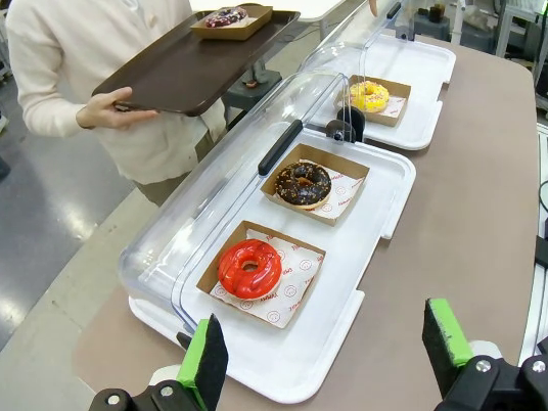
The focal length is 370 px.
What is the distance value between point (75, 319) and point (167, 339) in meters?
1.155

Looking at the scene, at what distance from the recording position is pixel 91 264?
1.534 metres

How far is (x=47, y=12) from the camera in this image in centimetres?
47.8

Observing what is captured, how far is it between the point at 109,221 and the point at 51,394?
2.814ft

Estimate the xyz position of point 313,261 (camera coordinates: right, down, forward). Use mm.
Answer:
(56, 80, 525)

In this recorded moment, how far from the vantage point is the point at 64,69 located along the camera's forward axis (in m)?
0.584

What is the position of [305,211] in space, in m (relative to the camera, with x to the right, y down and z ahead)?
(0.048, 0.009, 0.568)

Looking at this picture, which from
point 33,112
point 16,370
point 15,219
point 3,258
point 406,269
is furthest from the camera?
point 15,219

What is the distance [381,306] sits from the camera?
48.4cm

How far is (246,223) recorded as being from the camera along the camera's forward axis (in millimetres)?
550

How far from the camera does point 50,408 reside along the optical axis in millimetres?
1111

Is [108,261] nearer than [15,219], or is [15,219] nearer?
[108,261]

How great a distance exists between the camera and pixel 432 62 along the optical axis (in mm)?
856

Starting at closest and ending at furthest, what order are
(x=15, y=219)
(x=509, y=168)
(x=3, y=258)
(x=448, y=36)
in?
(x=509, y=168), (x=3, y=258), (x=15, y=219), (x=448, y=36)

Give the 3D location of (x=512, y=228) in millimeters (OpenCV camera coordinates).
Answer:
(404, 39, 538)

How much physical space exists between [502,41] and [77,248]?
2.755m

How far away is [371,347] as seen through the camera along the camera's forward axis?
0.449 meters

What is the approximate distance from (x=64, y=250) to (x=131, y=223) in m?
0.375

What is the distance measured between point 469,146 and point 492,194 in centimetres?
12.6

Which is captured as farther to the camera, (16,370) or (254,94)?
(254,94)

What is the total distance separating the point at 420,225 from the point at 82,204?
68.87 inches

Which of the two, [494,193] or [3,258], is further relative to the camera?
[3,258]

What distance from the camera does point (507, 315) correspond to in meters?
0.448
